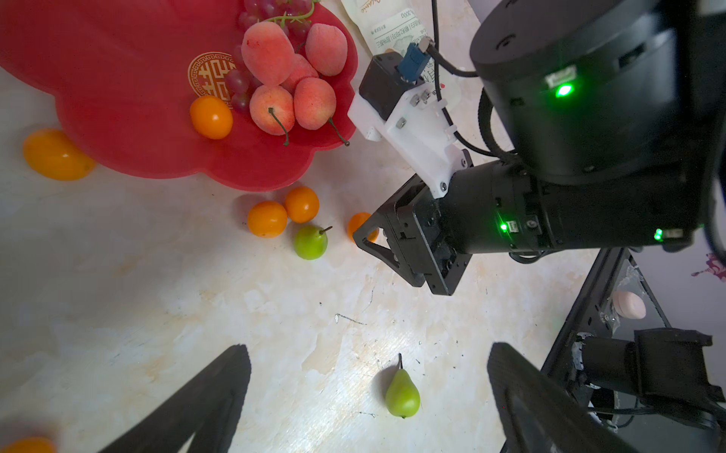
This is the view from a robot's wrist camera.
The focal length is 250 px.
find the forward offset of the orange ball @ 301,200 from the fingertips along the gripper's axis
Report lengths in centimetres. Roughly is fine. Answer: Around 15cm.
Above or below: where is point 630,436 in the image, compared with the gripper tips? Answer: Below.
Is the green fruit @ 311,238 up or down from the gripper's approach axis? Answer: Down.
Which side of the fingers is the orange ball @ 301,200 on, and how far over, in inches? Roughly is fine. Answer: Left 2in.
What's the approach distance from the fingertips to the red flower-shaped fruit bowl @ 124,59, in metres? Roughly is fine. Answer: Around 0.19m.
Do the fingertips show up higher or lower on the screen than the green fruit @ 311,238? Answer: Lower.
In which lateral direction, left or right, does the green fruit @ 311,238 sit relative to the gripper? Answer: Left.
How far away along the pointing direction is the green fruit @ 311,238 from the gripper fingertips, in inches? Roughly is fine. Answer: Around 5in.
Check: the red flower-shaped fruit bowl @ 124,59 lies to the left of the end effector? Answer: Yes.
